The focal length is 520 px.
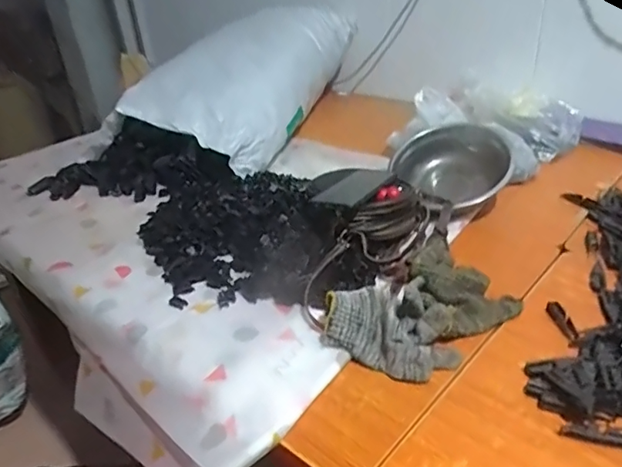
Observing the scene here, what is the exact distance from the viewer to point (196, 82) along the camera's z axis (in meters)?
1.191

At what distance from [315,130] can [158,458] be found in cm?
101.4

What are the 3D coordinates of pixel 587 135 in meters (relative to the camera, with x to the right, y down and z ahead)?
(0.568, -0.202, 1.062)

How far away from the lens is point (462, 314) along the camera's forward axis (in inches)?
25.07

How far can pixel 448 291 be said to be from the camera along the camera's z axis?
2.163ft

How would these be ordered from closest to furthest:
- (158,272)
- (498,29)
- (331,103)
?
(158,272)
(498,29)
(331,103)

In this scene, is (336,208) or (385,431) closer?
(385,431)

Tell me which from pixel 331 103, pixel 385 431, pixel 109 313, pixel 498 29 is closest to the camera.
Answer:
pixel 385 431

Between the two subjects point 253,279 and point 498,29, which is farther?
point 498,29

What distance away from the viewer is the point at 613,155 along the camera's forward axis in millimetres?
1012

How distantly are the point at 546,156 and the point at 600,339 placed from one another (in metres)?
0.524

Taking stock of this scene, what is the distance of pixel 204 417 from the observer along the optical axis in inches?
22.51

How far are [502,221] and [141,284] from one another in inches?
22.65

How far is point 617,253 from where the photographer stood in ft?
2.355

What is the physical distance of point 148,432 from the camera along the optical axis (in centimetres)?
64.6

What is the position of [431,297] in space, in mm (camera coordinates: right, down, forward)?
(152, 81, 656)

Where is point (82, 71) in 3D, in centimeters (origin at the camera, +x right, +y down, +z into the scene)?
(-95.2, -67.7, 219.2)

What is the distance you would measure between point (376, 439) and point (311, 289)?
0.759ft

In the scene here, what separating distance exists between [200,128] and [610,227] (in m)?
0.727

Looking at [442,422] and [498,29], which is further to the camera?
[498,29]

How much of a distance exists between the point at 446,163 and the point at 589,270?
0.310 metres

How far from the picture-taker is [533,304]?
66.1 cm

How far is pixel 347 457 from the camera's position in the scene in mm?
495
